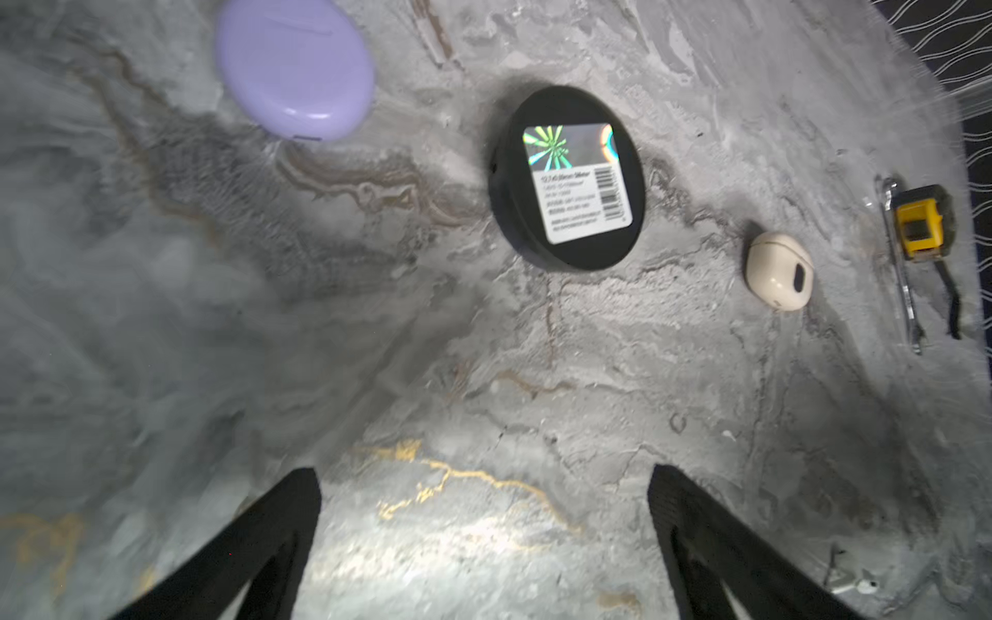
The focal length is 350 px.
### How big is the gap between the gripper tips and the black disc at column 566, row 177? Give it in inches. No need to be exact.
5

